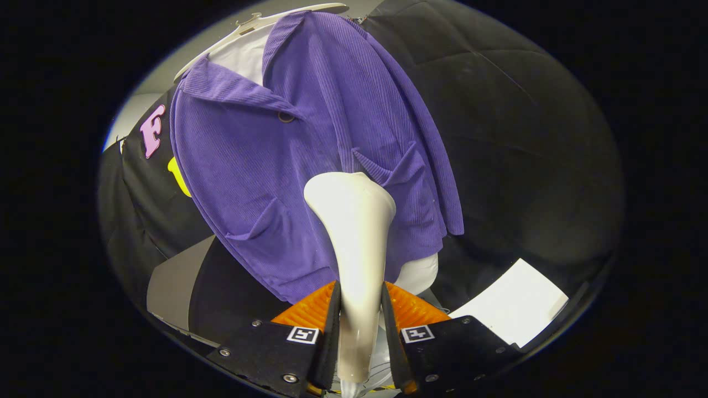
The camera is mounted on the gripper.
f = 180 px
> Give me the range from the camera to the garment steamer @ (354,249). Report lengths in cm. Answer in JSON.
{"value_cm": 13.5}
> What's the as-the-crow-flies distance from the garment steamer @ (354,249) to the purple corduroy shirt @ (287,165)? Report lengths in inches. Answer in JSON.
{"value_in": 5.7}
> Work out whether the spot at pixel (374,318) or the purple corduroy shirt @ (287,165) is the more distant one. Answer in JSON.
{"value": "purple corduroy shirt @ (287,165)"}
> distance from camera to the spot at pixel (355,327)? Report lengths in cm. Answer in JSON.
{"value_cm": 11.0}
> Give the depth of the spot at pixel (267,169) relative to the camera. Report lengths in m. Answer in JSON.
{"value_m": 0.205}
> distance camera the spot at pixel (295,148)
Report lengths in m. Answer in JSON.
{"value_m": 0.193}
